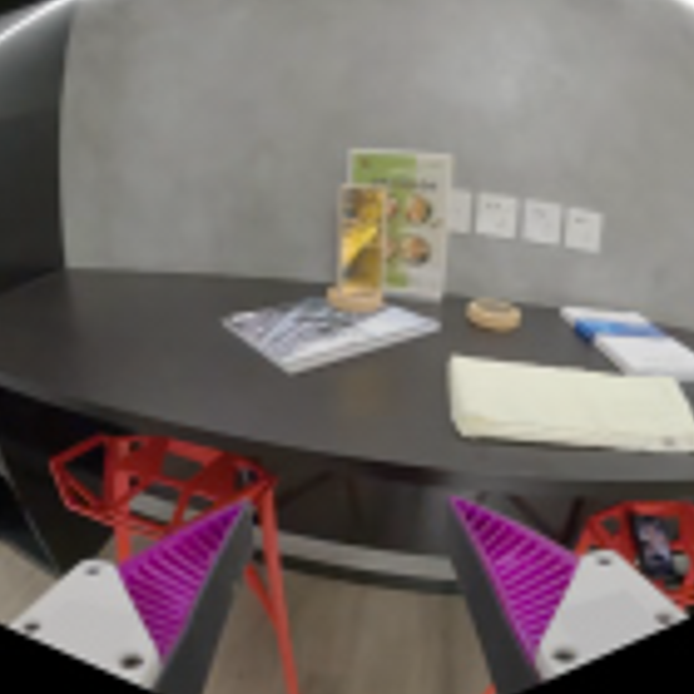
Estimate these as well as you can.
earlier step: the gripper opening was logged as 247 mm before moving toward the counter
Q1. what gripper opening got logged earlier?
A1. it was 247 mm

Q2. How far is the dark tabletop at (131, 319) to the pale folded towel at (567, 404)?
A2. ~73.1 cm

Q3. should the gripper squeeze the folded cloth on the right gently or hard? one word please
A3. gently

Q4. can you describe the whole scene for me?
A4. a dark curved counter runs along a plain grey wall with some white socket plates on it. on the counter there are printed papers, a couple of upright printed displays, a round wooden piece, a pale folded cloth and a white and blue item. red stools sit below it, and two purple-lined gripper fingers reach in from the bottom.

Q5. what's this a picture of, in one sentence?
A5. a gripper's view of a dark counter against a grey wall, with papers, upright displays and a folded cloth on top and red stools underneath.

